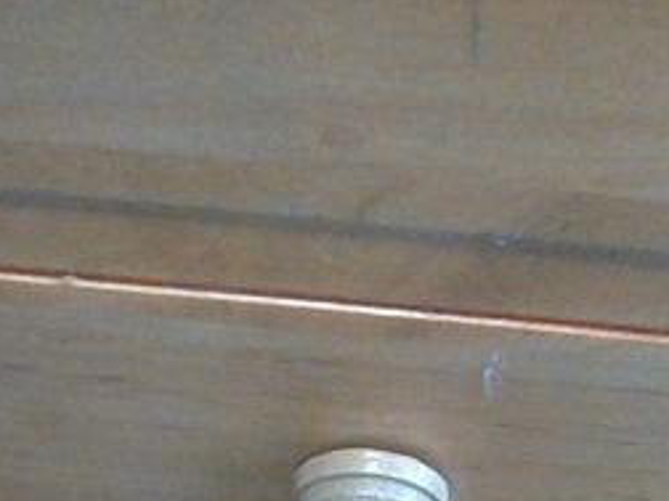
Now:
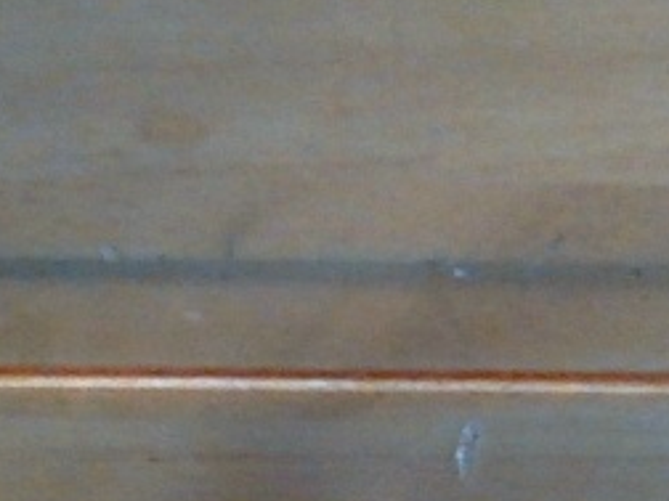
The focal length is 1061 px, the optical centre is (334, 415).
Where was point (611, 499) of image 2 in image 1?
[587, 417]
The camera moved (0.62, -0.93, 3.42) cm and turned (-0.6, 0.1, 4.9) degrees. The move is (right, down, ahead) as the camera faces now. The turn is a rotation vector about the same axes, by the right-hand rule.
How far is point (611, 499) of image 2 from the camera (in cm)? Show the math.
Match in image 1: (587, 417)
Lens distortion: small
With the camera's turn undone = (587, 417) rotated by (0.6, -0.1, -4.9) degrees = (584, 384)
Disparity in y = 384 - 499 = -115 px
Pixels from centre = 384 - 415 = -31 px
Depth = (focal length × move down - pixels from centre × move ahead) / disparity = (1061 × (-0.93) - (-31) × 3.42) / (-115) = (-986.73 - (-106.02)) / (-115) = -880.71 / (-115) = 7.7 cm
